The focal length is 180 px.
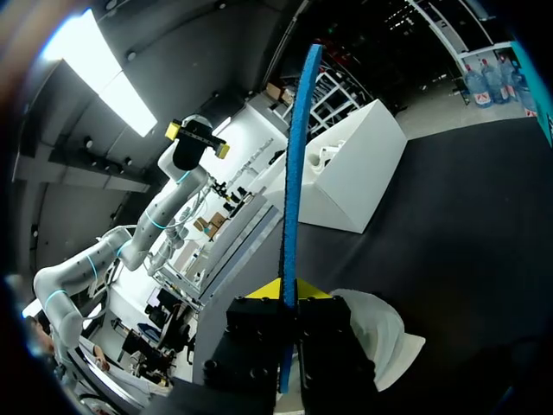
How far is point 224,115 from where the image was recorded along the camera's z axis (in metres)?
4.156

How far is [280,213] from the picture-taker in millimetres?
844

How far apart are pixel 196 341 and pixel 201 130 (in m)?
0.777

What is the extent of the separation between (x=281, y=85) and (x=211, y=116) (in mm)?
2003

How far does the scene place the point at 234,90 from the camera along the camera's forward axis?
4114 millimetres

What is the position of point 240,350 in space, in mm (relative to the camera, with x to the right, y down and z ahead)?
(-20, 56, 56)

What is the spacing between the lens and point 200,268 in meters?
3.776

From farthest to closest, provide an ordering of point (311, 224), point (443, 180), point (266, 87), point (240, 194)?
point (266, 87) → point (240, 194) → point (311, 224) → point (443, 180)

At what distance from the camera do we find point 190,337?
2.460 m

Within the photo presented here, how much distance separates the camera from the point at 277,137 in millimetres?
4632

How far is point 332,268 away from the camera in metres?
0.327

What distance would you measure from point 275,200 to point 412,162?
0.399 m

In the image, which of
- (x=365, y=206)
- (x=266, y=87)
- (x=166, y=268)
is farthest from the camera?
(x=266, y=87)

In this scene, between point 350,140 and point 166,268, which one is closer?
point 350,140

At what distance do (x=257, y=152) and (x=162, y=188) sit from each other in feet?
8.813

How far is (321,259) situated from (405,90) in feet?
15.089

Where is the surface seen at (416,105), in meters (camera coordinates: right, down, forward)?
(2.166, -1.834, 2.113)

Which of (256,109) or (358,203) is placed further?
(256,109)

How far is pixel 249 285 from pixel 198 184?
14.46 inches

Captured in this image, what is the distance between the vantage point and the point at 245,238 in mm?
1096

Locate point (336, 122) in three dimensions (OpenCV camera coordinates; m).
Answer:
(1.100, -2.122, 3.793)

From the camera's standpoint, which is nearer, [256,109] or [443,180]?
[443,180]

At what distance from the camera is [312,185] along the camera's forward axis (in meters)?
0.293
